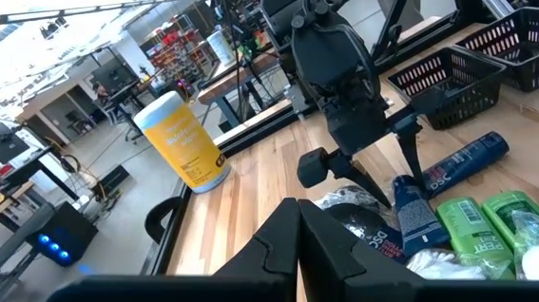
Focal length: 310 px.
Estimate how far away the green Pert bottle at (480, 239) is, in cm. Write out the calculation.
Real size ≈ 3.7 cm
Edge pixels: (462, 253), (495, 228)
Apparent size = √((495 − 462)² + (253 − 228)²) = 41 px
Distance from the camera = focal length × real size ÷ apparent size = 310 × 3.7 ÷ 41 = 28.0 cm
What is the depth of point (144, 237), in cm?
286.8
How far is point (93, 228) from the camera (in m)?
3.534
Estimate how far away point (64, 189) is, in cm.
396.0
